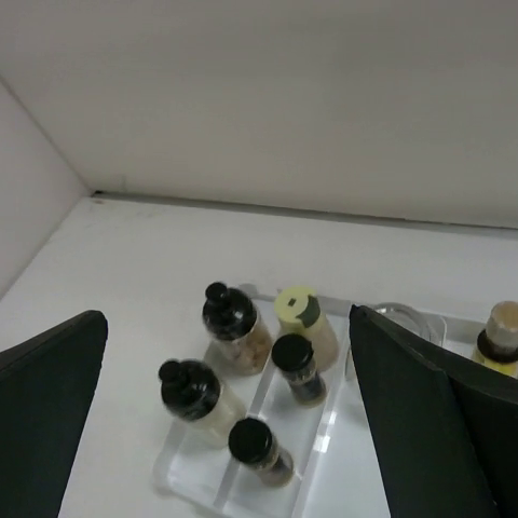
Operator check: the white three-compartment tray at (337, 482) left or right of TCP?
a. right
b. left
a
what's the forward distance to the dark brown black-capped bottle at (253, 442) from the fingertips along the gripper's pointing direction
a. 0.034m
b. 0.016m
a
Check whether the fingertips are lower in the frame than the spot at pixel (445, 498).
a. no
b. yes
a
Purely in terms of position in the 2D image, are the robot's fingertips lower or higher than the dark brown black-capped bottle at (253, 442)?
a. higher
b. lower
a
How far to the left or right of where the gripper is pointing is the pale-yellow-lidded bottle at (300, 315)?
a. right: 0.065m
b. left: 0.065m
a
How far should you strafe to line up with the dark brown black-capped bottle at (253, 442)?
Right: 0.015m
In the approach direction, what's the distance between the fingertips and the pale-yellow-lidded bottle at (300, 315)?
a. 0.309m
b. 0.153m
b
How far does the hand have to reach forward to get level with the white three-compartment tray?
0.021m
